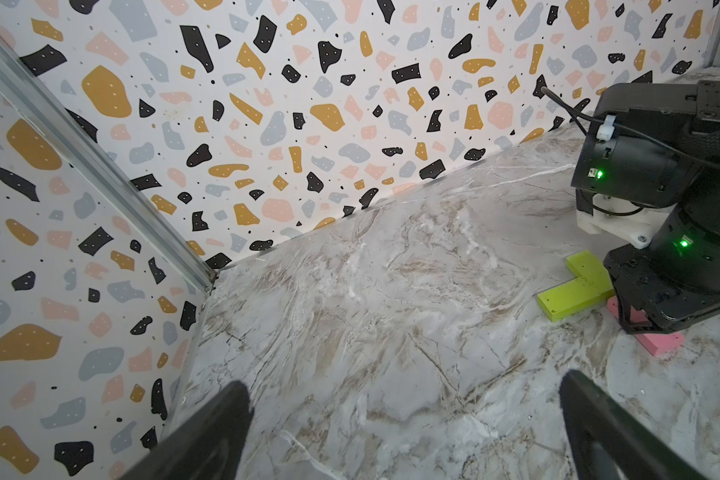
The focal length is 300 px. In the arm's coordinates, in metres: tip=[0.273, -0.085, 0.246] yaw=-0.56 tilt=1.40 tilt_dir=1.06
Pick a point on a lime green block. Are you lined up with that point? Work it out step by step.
Lime green block: at (582, 293)
Where the gripper would land if lowered vertically: below the picture
Error right in the picture: about 0.159 m
Error up in the picture: about 0.177 m
Picture right, in the arm's axes = (cos(yaw), sin(yaw)) = (cos(-0.56), sin(-0.56)) = (0.847, -0.531)
Picture up, in the arm's axes = (-sin(yaw), cos(yaw)) = (0.531, 0.847)
Move = error right * picture right + error up * picture up = 0.159 * (0.847, -0.531) + 0.177 * (0.531, 0.847) = (0.229, 0.065) m
New position = tip + move = (0.273, -0.085) + (0.229, 0.065) = (0.502, -0.020) m
Distance to move = sqrt(0.229^2 + 0.065^2) = 0.238 m
Lined up (within 0.02 m)? 0.238 >= 0.02, so no
